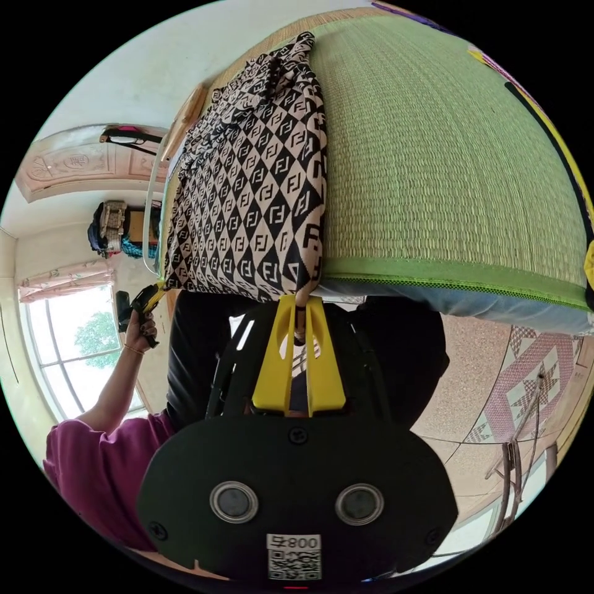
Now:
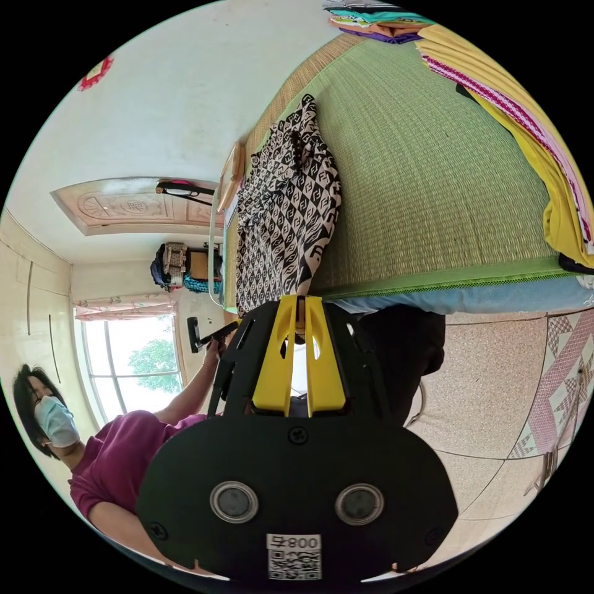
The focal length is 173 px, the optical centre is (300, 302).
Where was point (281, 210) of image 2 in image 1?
[233, 147]
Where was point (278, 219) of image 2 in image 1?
[227, 159]
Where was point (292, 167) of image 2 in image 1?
[261, 93]
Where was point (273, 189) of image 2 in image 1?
[228, 120]
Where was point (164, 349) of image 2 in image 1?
[108, 322]
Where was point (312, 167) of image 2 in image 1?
[287, 97]
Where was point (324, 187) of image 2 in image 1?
[299, 119]
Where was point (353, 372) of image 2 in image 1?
on the gripper
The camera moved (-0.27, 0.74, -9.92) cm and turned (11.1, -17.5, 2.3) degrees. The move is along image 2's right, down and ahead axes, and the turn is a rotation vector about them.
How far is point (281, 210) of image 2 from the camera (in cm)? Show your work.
Same point in image 1: (233, 147)
Lens distortion: too large to triangulate
Depth by eye ≈ 43.1 cm
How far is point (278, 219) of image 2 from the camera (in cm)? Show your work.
Same point in image 1: (227, 159)
Lens distortion: too large to triangulate
Depth by eye ≈ 44.1 cm
